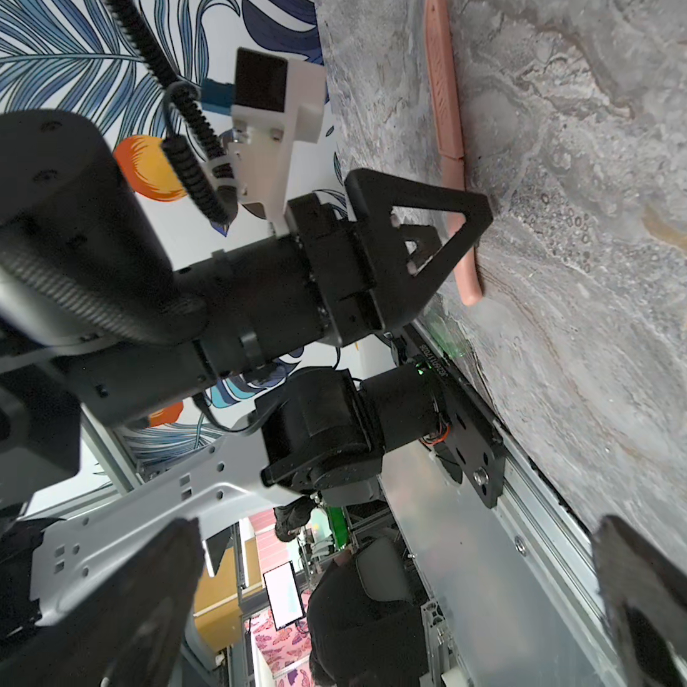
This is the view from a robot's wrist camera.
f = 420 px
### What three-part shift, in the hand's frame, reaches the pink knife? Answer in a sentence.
Shift 0.8 inches right, 3.8 inches up and 7.8 inches forward.

